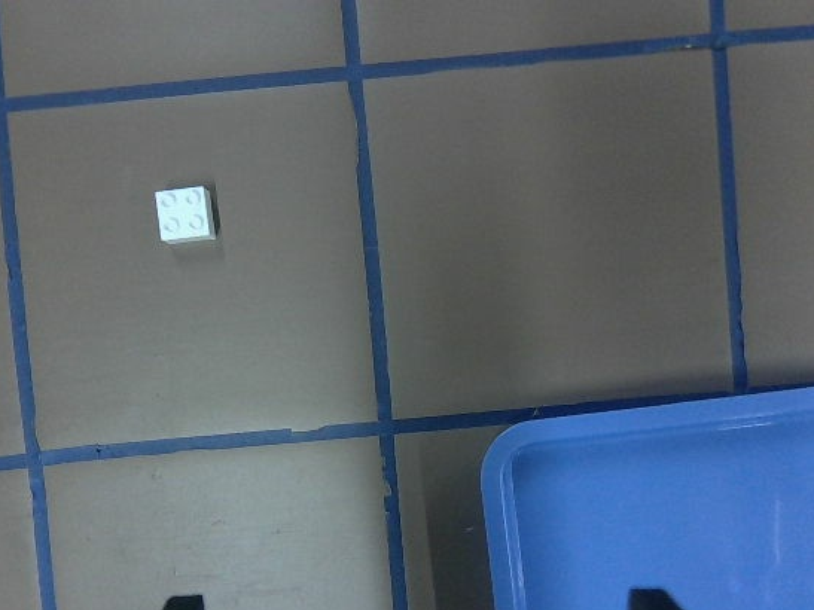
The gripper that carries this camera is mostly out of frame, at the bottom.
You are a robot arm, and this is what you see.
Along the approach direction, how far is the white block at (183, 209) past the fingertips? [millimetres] 300 mm.
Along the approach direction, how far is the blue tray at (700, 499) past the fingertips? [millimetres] 301 mm.
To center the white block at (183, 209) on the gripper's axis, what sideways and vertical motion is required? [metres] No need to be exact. Left: 0.13 m, up: 0.12 m.
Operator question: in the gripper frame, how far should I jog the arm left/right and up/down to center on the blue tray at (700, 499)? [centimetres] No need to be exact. Right: 22 cm, down: 7 cm.
